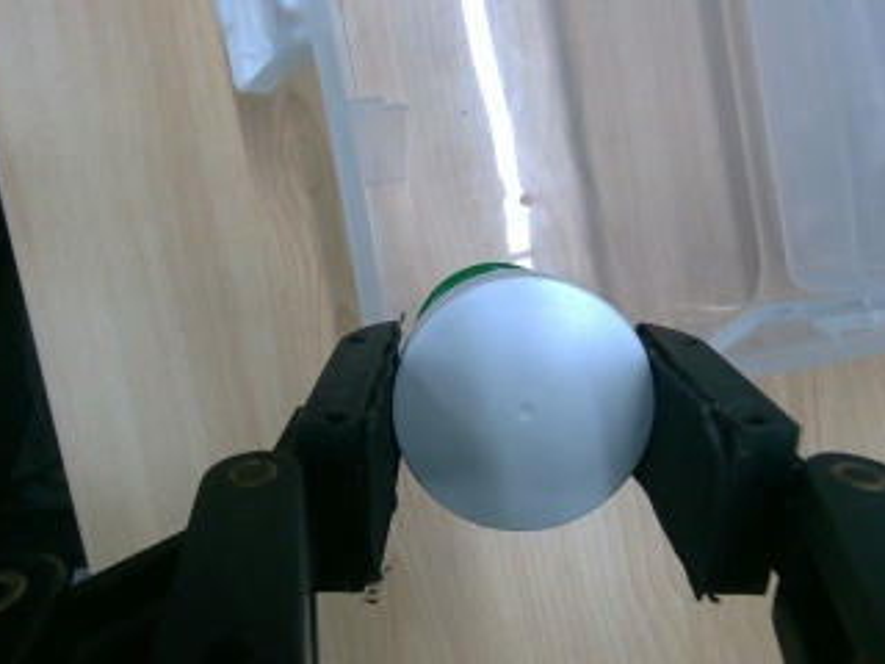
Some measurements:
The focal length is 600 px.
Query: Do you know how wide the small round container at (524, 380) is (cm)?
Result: 3.9
